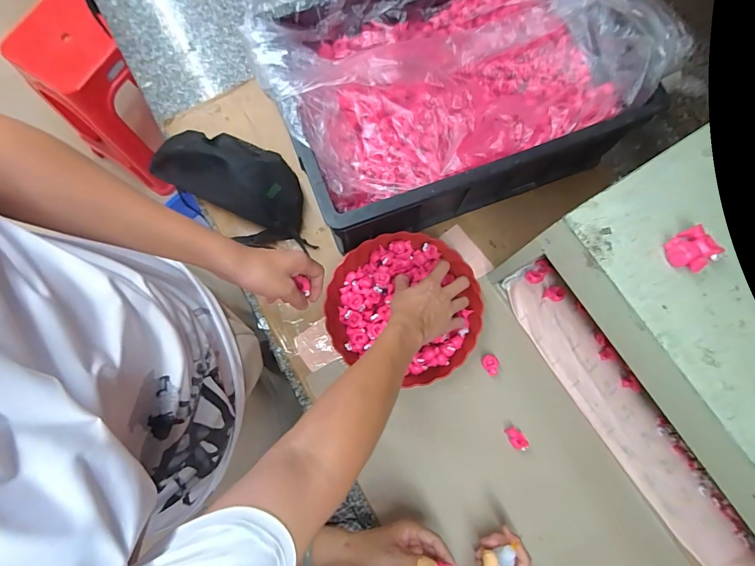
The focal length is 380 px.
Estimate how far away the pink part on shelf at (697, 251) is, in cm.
36.9
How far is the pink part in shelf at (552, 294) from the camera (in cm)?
63.5
